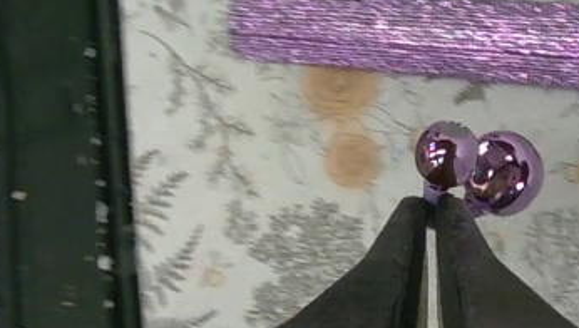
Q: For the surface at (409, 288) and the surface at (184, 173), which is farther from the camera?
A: The surface at (184, 173)
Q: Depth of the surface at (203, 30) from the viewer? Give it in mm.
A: About 403 mm
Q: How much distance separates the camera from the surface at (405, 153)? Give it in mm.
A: About 364 mm
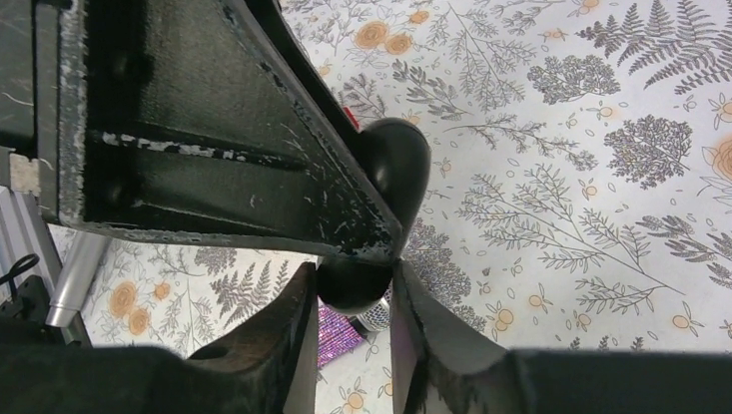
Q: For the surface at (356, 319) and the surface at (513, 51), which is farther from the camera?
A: The surface at (513, 51)
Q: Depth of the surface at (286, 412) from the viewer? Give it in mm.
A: About 70 mm
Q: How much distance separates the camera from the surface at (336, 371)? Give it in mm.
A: About 348 mm
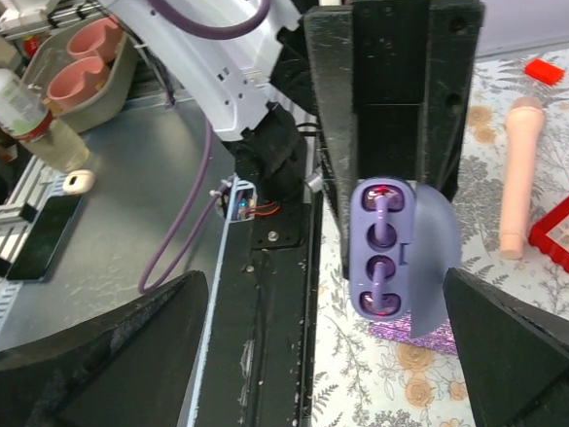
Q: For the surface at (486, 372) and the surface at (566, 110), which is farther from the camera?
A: The surface at (566, 110)
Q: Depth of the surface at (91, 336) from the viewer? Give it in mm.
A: About 90 mm
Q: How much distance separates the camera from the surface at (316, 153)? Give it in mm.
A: About 661 mm
